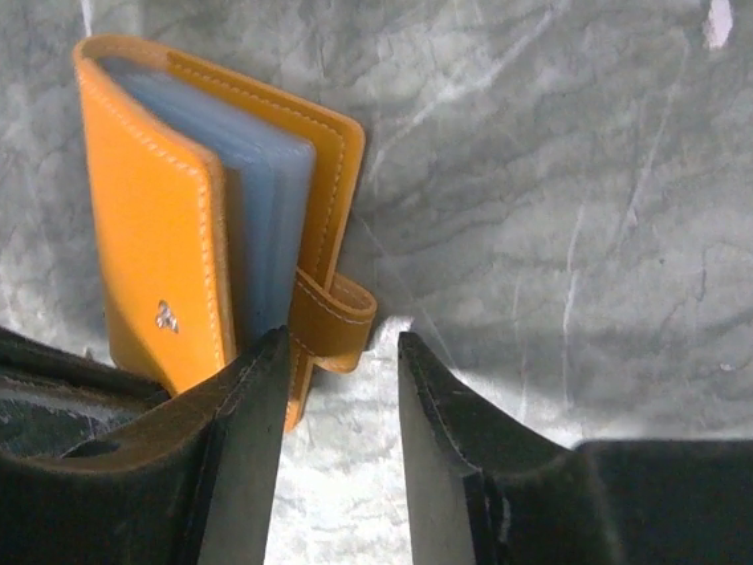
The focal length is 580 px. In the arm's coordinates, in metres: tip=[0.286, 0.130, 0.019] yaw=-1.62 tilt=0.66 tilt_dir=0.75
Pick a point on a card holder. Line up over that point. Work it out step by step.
Card holder: at (137, 147)
Where the gripper would land: (345, 340)
Error right in the picture: about -0.032 m
Error up in the picture: about 0.053 m
Picture right, in the arm's axes = (cos(yaw), sin(yaw)) = (cos(-1.62), sin(-1.62)) = (-0.049, -0.999)
Picture up, in the arm's axes = (-sin(yaw), cos(yaw)) = (0.999, -0.049)
Move = error right * picture right + error up * picture up = -0.032 * (-0.049, -0.999) + 0.053 * (0.999, -0.049) = (0.055, 0.029) m
Goal = tip + move = (0.286, 0.130) + (0.055, 0.029) = (0.341, 0.159) m
Distance to move = sqrt(0.055^2 + 0.029^2) = 0.062 m
Lined up before the move (within 0.02 m)? 0.062 >= 0.02, so no
